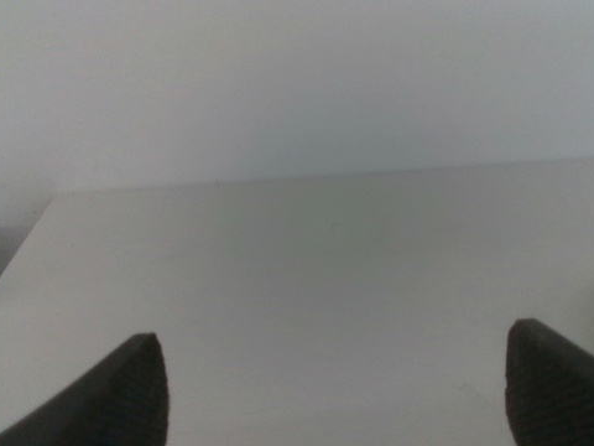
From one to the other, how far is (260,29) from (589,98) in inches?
14.64

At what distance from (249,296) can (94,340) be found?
114 mm

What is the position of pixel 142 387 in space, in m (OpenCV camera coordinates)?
(-0.028, 0.030, 0.105)

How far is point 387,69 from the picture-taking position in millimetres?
594

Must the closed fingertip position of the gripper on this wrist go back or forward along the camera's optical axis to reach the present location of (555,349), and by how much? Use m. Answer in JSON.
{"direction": "back", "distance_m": 0.021}

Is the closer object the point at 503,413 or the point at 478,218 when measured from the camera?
the point at 503,413

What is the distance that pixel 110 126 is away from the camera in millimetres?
605

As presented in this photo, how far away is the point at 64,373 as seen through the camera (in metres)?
0.375

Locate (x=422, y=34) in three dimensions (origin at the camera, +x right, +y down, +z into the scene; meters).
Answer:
(0.131, -0.197, 0.580)

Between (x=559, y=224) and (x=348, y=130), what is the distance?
24.0cm

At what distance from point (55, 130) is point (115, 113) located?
6.6cm

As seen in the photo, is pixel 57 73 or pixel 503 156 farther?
pixel 503 156

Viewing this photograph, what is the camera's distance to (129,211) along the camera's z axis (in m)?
0.598

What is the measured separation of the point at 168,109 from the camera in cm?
59.9

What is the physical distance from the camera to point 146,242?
0.532 metres

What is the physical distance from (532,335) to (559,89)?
0.587 meters

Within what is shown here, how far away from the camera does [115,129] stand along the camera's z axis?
0.606m

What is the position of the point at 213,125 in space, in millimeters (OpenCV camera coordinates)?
(-90, -105, 610)

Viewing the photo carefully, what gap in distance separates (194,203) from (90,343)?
232 mm

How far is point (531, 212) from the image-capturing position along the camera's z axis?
54.8 cm

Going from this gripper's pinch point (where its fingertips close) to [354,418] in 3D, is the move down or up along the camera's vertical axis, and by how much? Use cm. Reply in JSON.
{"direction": "down", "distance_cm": 8.4}

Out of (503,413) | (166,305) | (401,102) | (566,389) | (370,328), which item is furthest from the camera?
(401,102)

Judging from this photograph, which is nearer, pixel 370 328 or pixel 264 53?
pixel 370 328

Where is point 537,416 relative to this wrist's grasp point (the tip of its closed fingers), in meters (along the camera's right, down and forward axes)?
(0.034, 0.007, -0.016)

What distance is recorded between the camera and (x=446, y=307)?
413 mm

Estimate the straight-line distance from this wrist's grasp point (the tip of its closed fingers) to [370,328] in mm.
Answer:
286

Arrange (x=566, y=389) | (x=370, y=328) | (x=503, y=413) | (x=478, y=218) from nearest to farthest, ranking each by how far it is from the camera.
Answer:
1. (x=566, y=389)
2. (x=503, y=413)
3. (x=370, y=328)
4. (x=478, y=218)
